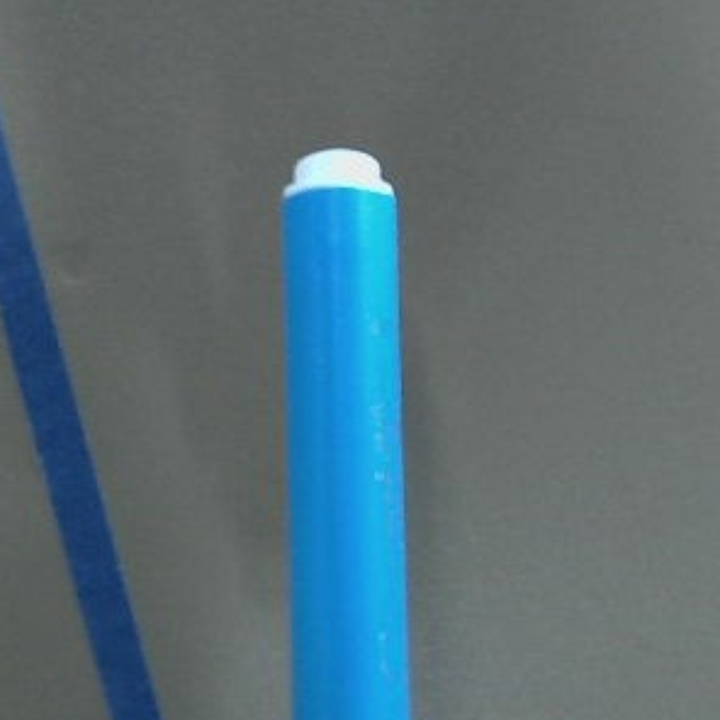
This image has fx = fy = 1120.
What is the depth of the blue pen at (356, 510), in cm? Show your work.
Actual size ≈ 1.4 cm
Edge pixels: (290, 512), (402, 509)
Apparent size = √((402 - 290)² + (512 - 509)²) = 112 px
Depth = focal length · actual size / apparent size = 1120 · 1.4 / 112 = 14.0 cm
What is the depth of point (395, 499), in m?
0.141
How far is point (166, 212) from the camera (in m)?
0.230
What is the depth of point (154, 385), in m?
0.235
